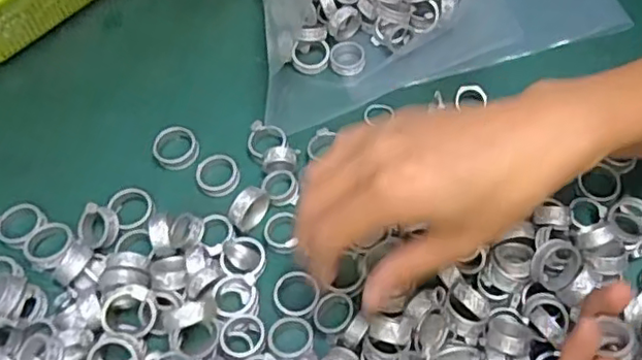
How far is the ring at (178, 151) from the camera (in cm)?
42.4
